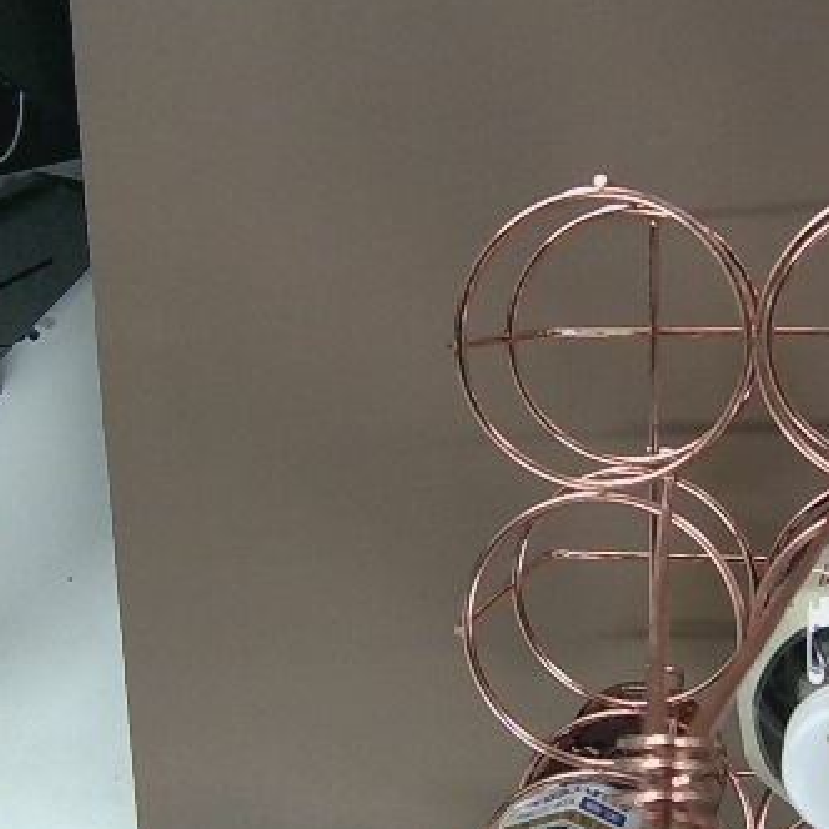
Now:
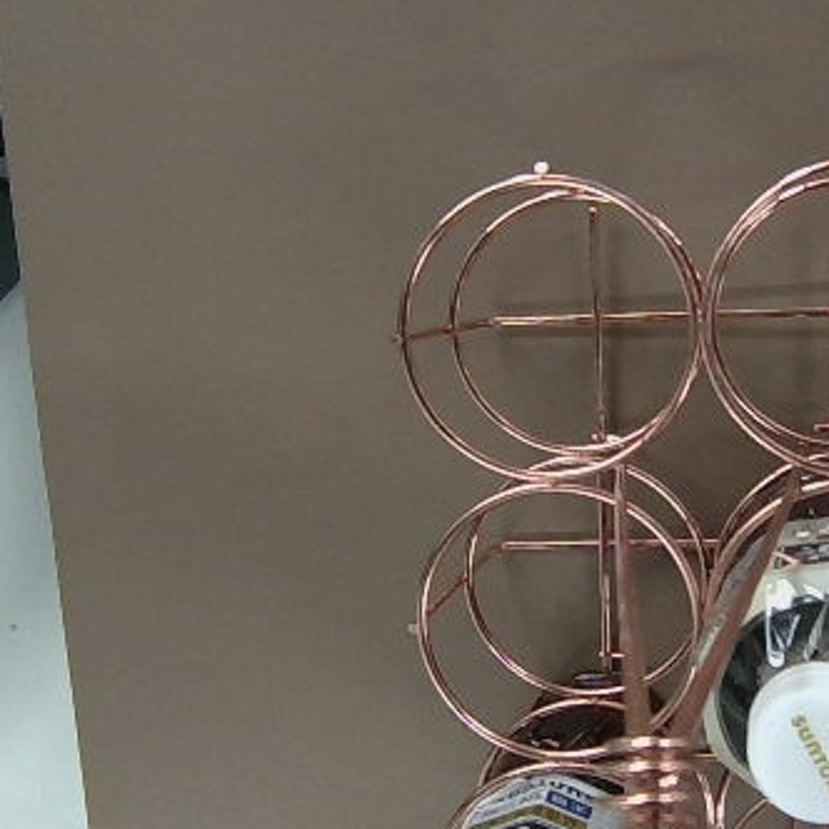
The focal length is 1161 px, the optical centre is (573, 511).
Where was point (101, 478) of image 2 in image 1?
[154, 448]
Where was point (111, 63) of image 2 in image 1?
[177, 83]
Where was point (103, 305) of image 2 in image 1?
[162, 296]
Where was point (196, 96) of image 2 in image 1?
[250, 114]
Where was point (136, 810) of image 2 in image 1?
[173, 743]
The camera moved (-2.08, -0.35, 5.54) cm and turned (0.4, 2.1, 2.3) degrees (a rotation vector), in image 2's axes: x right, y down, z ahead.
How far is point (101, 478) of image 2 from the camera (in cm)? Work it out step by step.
Match in image 1: (154, 448)
Lens distortion: small
Corrected for the turn = (154, 448) rotated by (-0.4, -2.1, -2.3) degrees = (103, 473)
Shift in y = 473 - 478 = -5 px, too small to triangulate
Depth by eye ≈ 47.3 cm
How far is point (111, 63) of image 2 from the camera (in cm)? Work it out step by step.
Match in image 1: (177, 83)
Lens distortion: small
Corrected for the turn = (177, 83) rotated by (-0.4, -2.1, -2.3) degrees = (113, 104)
Shift in y = 104 - 63 = 41 px
Pixels from centre = 104 - 511 = -407 px
Depth = (focal length · move down - pixels from centre · move ahead) / shift = (1161 · (-0.35) - (-407) · 5.54) / 41 = (-406.35 - (-2254.78)) / 41 = 1848.43 / 41 = 45.1 cm
